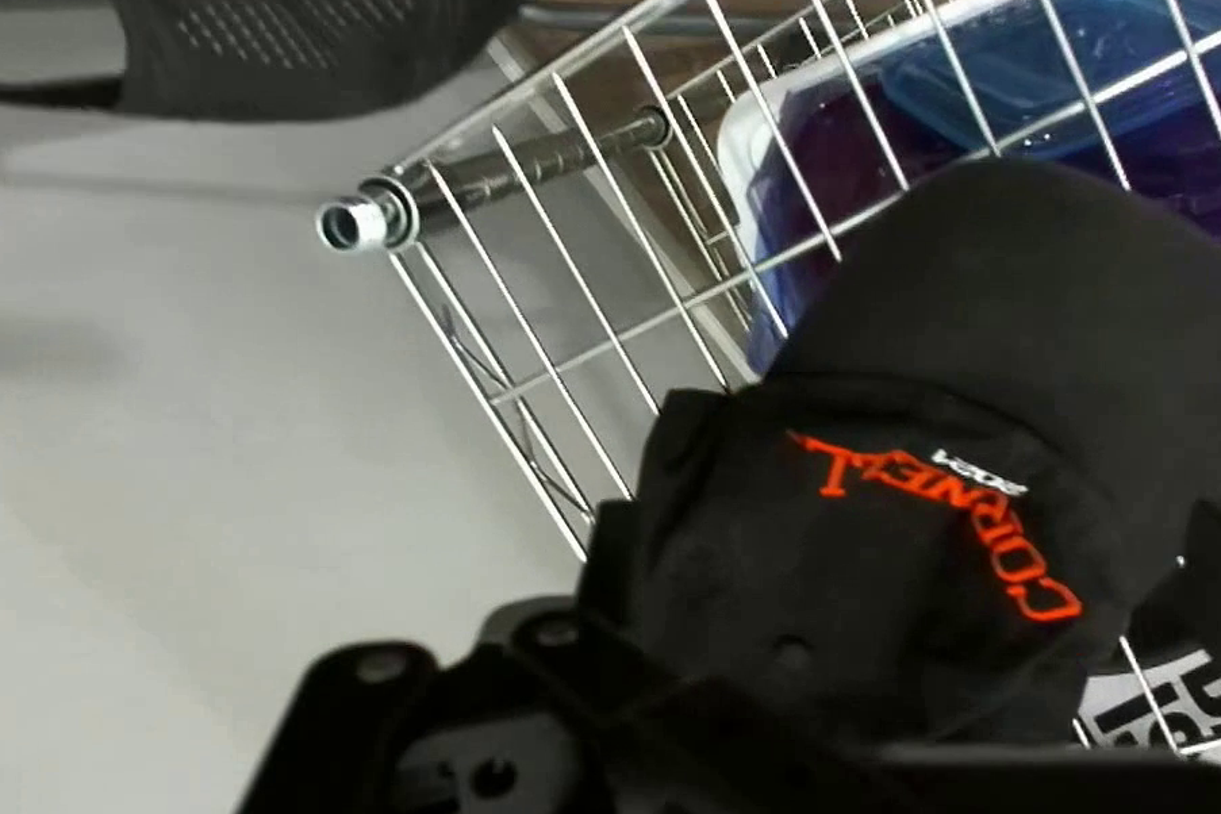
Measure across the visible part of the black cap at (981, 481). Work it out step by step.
Real span ≈ 14.3 cm
Opposite edges: (784, 344), (1146, 596)
Apparent span = √((1146 − 784)² + (596 − 344)²) = 441 px
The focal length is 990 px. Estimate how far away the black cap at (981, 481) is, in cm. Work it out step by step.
Depth = focal length × real span / apparent span = 990 × 14.3 / 441 = 32.1 cm
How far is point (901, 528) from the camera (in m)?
0.35
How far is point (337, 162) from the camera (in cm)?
89.0
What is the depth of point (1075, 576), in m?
0.31
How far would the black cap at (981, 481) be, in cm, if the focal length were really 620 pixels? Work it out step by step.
Depth = focal length × real span / apparent span = 620 × 14.3 / 441 = 20.1 cm
